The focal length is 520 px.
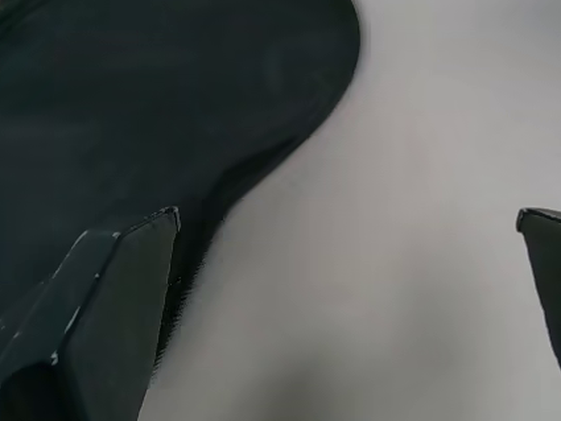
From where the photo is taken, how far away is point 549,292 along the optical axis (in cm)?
9.0

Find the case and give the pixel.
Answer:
(83,112)

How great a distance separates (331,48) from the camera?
0.803 feet

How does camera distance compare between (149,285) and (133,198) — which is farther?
(133,198)

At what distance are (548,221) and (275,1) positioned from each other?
0.703 ft

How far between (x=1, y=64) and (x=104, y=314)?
26.0 cm

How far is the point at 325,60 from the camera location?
0.241m

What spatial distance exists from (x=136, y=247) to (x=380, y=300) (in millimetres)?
96

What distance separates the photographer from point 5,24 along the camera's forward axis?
0.950 ft

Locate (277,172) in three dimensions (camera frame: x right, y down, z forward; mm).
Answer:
(-1, -16, 211)

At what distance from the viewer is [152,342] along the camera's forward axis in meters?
0.088

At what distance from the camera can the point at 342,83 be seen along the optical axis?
9.11 inches

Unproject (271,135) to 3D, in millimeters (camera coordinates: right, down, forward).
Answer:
(-4, -33, 223)

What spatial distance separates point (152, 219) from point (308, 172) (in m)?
0.119

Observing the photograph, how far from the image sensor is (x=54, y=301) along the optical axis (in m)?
0.067

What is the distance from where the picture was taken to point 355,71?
0.765 feet

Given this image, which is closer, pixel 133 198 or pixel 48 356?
pixel 48 356
